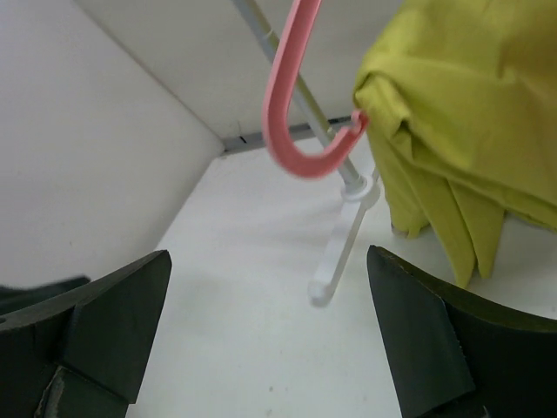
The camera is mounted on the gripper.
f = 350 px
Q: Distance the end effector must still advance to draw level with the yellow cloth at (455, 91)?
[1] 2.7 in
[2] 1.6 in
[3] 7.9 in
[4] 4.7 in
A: 4
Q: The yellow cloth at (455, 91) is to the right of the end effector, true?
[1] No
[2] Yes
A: 2
